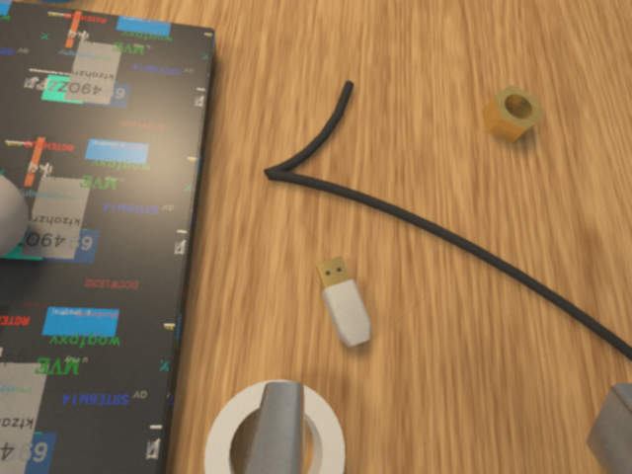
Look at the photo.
nearer the camera, the USB stick located at x=344, y=302 or the nut located at x=517, y=108	USB stick
dist the USB stick located at x=344, y=302 to the spot at x=105, y=196 (inches)	4
distance from camera to the spot at x=181, y=115 (inches)	7
measured depth of the spot at x=1, y=443 (inches)	5
lens-to-spot at x=1, y=7 distance (inches)	8
farther from viewpoint the spot at x=398, y=289 vs the spot at x=83, y=293	spot at x=398, y=289
the spot at x=398, y=289 → the nut located at x=517, y=108 length (inches)	5
